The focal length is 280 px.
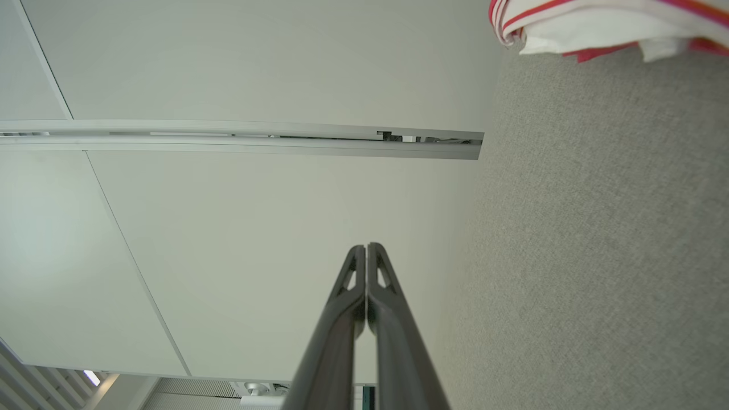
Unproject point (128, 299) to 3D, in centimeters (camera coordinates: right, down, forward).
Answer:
(-77.2, 24.7, 88.8)

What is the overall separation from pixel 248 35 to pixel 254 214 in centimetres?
41.2

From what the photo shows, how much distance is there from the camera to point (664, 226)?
129 mm

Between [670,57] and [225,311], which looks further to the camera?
[225,311]

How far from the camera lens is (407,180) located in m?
0.704

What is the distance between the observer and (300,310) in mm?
898

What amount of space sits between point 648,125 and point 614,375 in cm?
13.7

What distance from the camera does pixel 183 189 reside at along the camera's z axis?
726 millimetres

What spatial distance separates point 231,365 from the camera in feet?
3.360

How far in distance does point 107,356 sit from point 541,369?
1428 mm

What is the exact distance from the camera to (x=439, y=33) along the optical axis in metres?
0.561

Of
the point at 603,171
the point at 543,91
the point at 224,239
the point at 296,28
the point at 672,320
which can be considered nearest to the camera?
the point at 672,320

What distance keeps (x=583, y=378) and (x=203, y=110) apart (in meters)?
0.781

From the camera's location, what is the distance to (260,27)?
0.564 meters

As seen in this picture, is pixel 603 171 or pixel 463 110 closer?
pixel 603 171

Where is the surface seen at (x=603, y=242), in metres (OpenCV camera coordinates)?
(0.141, 0.011, 0.163)

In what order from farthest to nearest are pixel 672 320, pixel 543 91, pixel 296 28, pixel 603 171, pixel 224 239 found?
1. pixel 224 239
2. pixel 296 28
3. pixel 543 91
4. pixel 603 171
5. pixel 672 320

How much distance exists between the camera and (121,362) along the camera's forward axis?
103.1 centimetres

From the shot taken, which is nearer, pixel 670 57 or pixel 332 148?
pixel 670 57

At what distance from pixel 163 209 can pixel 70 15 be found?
0.460 meters

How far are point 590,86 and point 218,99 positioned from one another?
68.5 cm

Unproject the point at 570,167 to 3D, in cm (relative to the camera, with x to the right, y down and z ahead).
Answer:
(14.3, -4.0, 19.3)

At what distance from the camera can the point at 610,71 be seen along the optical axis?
0.534ft
